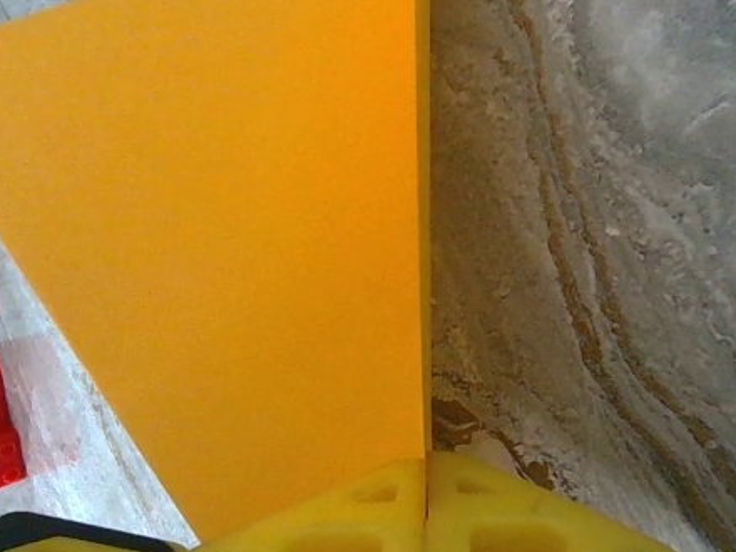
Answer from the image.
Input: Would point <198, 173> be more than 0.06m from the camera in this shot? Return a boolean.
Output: True
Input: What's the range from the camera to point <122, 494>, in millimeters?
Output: Around 283mm
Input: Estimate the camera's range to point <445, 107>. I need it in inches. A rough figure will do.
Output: Around 4in
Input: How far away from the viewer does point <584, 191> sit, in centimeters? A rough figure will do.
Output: Around 9cm
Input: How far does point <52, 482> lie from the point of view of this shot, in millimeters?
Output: Around 376mm
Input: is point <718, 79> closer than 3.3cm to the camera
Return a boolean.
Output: False
